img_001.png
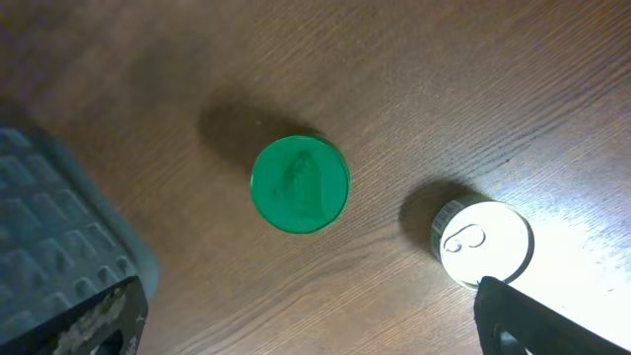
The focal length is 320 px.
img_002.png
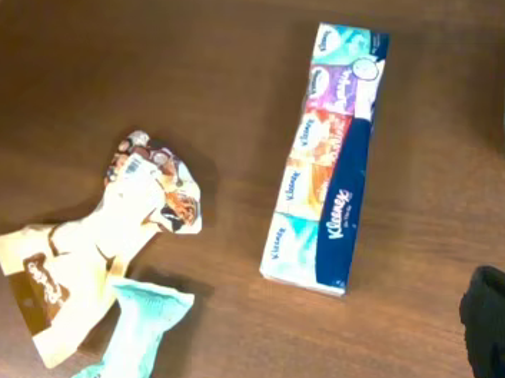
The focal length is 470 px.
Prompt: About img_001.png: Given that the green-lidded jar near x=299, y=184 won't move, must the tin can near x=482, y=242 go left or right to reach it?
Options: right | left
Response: left

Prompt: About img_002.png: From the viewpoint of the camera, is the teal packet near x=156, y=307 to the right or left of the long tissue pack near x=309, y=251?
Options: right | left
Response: left

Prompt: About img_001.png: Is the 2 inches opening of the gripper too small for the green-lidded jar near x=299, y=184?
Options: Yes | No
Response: Yes

